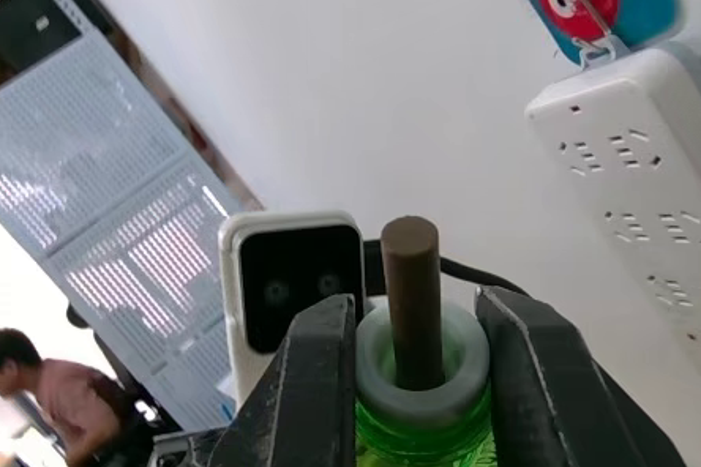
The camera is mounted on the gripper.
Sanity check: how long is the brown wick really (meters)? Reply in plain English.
From one end to the other, the brown wick is roughly 0.025 m.
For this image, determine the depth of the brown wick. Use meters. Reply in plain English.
The brown wick is at a depth of 0.082 m.
